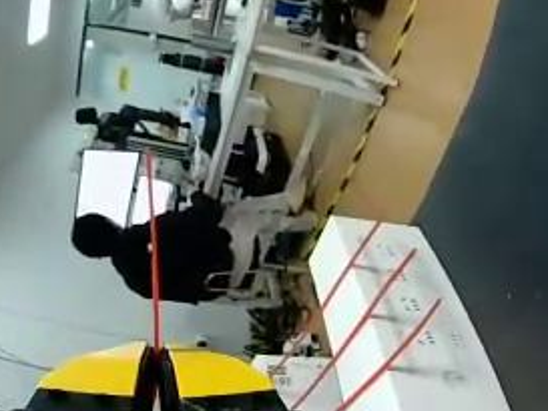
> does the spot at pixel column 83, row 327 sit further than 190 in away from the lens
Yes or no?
no
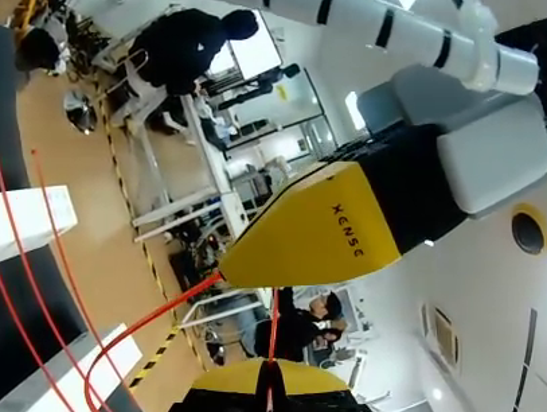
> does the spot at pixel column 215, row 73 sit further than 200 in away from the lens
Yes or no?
no
